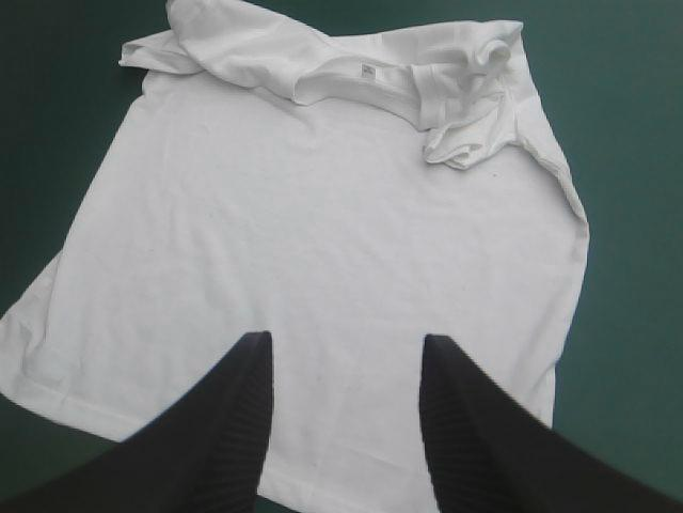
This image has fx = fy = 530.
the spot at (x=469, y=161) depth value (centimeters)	50.7
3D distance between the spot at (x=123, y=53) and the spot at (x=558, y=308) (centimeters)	56.8
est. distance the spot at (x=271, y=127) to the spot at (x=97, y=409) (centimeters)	32.4
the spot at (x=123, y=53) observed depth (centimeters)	65.0
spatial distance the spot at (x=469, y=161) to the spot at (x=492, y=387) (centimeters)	43.5
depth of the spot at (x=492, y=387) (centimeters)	9.4
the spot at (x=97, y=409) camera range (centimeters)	45.9
